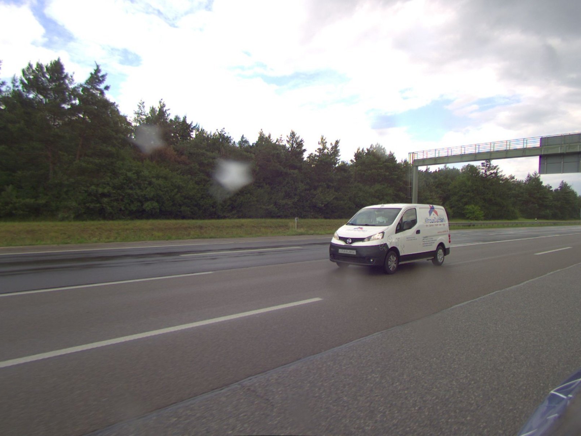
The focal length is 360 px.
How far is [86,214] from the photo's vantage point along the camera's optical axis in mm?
24049

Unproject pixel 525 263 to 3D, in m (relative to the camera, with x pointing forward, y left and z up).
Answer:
(11.56, -7.26, -1.37)

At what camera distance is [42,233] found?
63.7 ft

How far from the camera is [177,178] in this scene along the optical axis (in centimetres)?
3006

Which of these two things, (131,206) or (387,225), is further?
(131,206)

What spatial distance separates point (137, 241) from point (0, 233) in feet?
23.7

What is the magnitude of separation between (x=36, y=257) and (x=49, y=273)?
3.69 metres

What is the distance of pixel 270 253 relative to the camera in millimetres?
13338

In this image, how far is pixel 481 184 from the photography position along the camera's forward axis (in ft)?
268

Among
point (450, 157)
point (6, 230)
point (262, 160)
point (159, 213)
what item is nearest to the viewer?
point (6, 230)

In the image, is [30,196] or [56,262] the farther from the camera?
[30,196]

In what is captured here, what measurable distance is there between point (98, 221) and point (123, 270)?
17271 mm

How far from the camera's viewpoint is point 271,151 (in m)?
38.2

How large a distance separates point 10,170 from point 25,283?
24311mm

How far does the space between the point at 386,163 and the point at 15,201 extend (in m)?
43.3

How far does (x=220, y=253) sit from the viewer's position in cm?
1333

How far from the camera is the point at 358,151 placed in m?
56.2

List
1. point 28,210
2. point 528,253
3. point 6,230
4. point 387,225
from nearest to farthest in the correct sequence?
point 387,225 → point 528,253 → point 6,230 → point 28,210

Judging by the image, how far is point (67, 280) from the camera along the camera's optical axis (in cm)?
772

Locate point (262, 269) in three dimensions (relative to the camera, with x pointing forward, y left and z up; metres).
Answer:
(9.63, 0.75, -1.33)

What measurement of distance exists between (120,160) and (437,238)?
2444cm

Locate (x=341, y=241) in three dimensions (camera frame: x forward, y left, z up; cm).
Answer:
(997, -138, -62)

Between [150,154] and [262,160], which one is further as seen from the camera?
[262,160]
